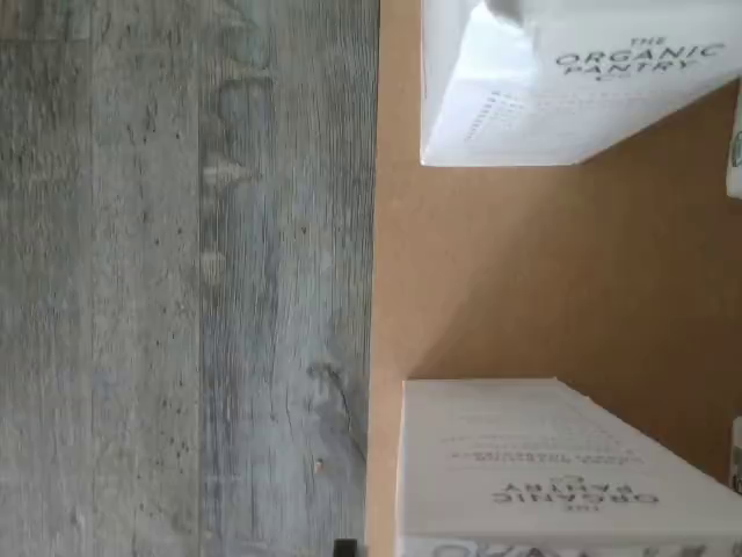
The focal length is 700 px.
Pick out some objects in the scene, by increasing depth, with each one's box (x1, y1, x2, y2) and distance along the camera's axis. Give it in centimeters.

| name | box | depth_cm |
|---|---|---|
| white box | [421, 0, 742, 166] | 15.1 |
| white box | [397, 379, 742, 557] | 15.7 |
| brown cardboard sheet | [366, 0, 742, 557] | 29.5 |

